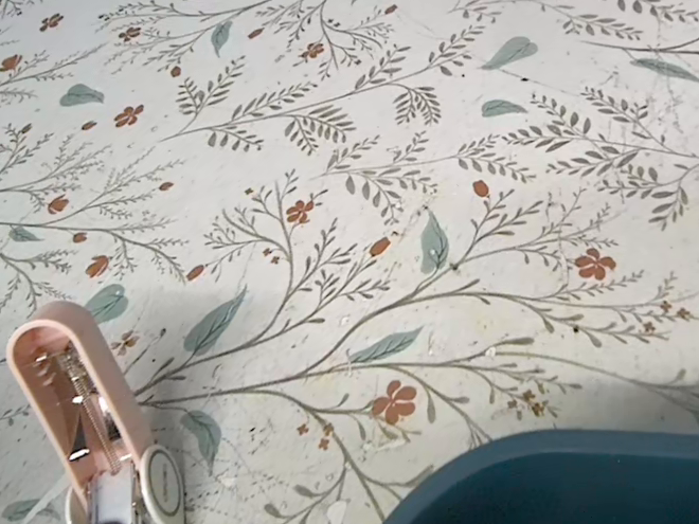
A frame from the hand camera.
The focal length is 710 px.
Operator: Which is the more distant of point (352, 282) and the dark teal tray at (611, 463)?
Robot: Point (352, 282) sits farther back.
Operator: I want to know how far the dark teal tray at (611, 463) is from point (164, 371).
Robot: I'd say 19.8 cm.
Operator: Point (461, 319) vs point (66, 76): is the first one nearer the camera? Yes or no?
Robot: yes
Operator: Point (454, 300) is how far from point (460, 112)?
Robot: Close to 10.2 cm.
